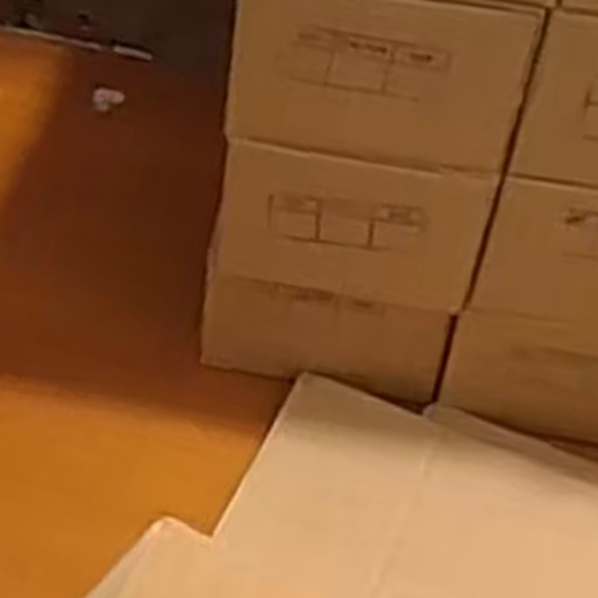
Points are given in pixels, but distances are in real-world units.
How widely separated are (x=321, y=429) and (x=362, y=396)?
0.034 meters

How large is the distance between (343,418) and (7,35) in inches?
18.19

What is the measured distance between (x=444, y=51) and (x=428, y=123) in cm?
4.2

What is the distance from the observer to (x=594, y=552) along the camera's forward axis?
0.730 metres

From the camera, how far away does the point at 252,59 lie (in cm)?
60.5

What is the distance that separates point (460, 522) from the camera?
0.737 meters

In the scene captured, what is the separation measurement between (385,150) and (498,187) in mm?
61

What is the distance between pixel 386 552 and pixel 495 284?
158 mm

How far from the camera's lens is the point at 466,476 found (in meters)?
0.754

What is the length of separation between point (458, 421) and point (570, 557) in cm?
9.8

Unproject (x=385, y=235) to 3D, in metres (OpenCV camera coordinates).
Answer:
(0.045, -0.034, 0.678)

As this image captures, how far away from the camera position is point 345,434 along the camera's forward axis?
755mm

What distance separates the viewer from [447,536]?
0.732 meters

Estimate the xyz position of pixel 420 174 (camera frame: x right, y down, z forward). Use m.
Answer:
(0.061, -0.063, 0.648)

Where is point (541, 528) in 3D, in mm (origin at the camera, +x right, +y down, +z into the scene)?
(133, 126, 738)

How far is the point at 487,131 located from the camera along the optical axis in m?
0.625

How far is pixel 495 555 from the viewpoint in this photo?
2.391 ft

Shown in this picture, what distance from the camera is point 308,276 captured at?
2.336 ft
